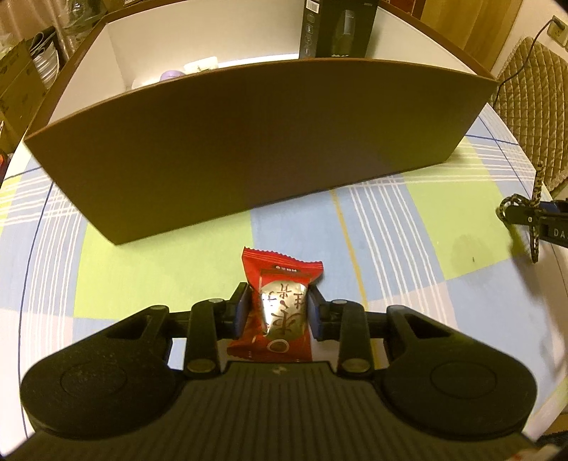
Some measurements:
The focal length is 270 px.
Given the black carton near <337, 28> and the spot at <57, 272>, return the one farther from the camera.
The black carton near <337, 28>

Check whether the distance from the camera to the red snack packet near <280, 279> is below 4 inches. Return a boolean.
False

Which sits closer to the camera, the spot at <111, 190> or the spot at <498, 307>, in this frame?
The spot at <111, 190>

When you look at this picture and think about how far things are from the camera, which would you say is nearer, the brown box near <248, 149> or the spot at <337, 172>?
The brown box near <248, 149>

Depth estimate for the spot at <135, 148>, please. Report lengths in inches.
5 inches

